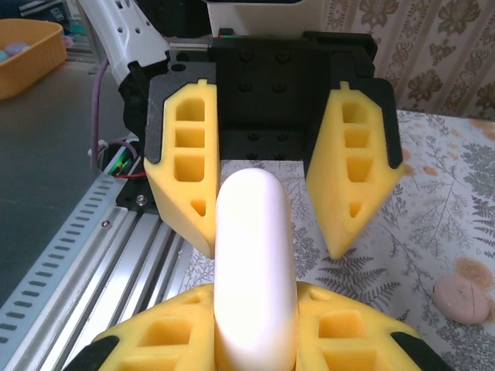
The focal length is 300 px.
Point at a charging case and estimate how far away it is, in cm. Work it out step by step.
Location: (255, 262)
Edges: (215, 269), (295, 269)
Size in the image = 295 - 215 = 80 px
Real size ~ 2.0 cm
Distance from the camera = focal length * real size / size in the image = 300 * 2.0 / 80 = 7.5 cm
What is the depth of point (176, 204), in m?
0.101
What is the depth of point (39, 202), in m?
0.388
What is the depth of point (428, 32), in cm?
56.3
